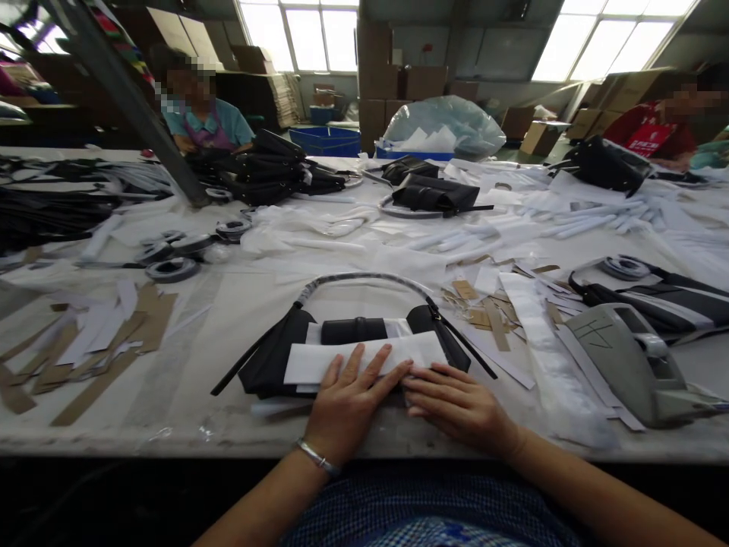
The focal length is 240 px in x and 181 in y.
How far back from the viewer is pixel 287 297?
53.9cm

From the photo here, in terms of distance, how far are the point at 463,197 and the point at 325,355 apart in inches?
29.41

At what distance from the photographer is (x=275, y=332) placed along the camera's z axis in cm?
39.0

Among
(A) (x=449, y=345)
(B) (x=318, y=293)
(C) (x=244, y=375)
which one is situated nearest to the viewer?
(C) (x=244, y=375)

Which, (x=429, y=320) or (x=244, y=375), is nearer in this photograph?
(x=244, y=375)

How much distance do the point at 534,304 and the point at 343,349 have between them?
41.6 centimetres

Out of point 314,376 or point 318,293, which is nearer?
point 314,376

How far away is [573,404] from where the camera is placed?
1.024 ft

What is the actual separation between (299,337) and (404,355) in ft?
0.548

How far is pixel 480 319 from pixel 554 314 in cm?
15.6

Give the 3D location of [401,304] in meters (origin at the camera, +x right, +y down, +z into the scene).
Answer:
(0.083, 0.089, 0.509)

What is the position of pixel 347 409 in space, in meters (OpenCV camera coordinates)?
(-0.019, 0.212, 0.280)

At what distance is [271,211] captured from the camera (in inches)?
31.31

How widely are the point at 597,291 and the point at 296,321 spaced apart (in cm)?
61.0

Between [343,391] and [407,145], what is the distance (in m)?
1.918

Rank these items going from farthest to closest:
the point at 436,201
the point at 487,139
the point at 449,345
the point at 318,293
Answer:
the point at 487,139 > the point at 436,201 > the point at 318,293 > the point at 449,345

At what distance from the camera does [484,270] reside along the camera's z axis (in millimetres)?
571

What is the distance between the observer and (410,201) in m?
0.791

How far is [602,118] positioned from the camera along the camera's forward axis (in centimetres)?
368.4

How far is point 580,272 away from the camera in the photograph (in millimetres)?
565

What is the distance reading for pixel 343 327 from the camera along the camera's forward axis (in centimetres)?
41.0

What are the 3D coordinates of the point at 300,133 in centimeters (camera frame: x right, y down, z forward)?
(-57.7, -171.5, 226.9)
